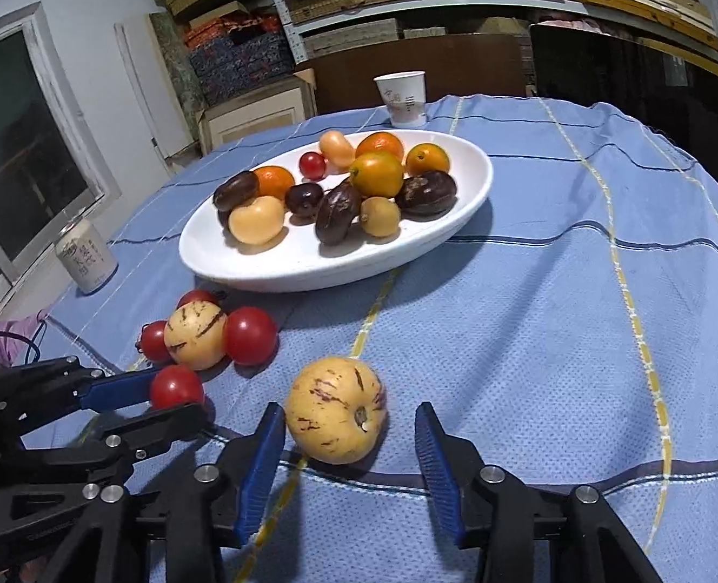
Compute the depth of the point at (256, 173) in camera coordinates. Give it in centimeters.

27.1

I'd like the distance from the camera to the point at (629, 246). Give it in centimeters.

17.6

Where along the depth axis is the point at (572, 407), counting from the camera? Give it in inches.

4.5

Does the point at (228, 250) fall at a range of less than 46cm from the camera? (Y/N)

Y.

